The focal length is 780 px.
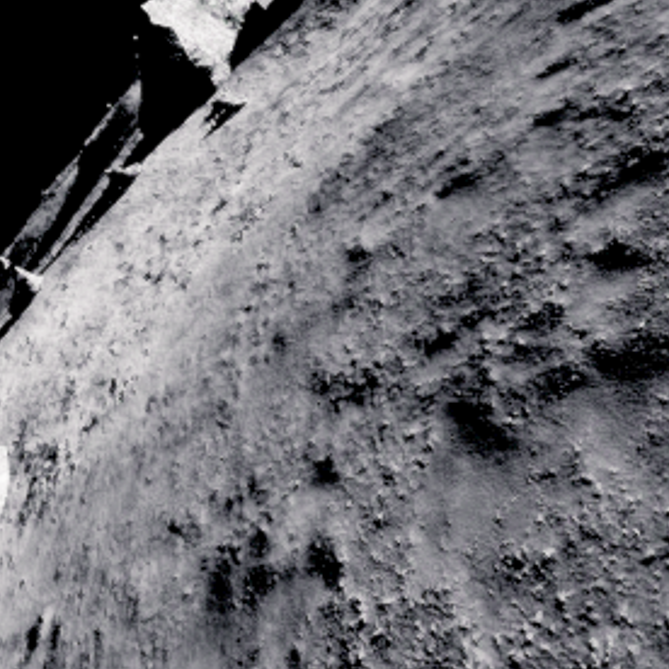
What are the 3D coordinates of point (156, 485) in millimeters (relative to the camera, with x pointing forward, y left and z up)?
(13598, 2905, -2310)

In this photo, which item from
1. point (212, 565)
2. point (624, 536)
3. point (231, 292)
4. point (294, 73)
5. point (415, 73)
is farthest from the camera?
point (294, 73)

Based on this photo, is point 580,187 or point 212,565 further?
point 212,565

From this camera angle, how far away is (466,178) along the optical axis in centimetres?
1030

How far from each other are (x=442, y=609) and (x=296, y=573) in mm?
2382

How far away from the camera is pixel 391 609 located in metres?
7.18

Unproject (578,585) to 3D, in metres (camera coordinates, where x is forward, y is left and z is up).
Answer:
(5.69, -1.64, -1.60)

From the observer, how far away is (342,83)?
2327 cm

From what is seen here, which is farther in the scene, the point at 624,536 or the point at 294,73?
the point at 294,73

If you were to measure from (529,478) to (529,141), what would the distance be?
14.9ft

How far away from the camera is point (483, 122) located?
35.7 feet

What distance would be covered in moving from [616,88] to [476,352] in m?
3.35

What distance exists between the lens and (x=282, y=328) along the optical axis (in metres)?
13.1

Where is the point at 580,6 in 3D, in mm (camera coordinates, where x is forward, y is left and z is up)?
(10197, -3496, 4628)

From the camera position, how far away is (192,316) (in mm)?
18573

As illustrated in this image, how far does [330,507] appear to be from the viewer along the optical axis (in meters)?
8.78

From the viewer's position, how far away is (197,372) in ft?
50.8

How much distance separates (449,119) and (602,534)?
26.4 ft

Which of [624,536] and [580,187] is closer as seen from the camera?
[624,536]

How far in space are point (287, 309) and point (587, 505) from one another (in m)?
8.13

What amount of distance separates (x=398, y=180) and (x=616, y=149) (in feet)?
17.1

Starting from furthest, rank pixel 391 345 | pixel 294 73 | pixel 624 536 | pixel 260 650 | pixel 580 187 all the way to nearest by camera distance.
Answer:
1. pixel 294 73
2. pixel 391 345
3. pixel 260 650
4. pixel 580 187
5. pixel 624 536

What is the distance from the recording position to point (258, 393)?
1232 cm
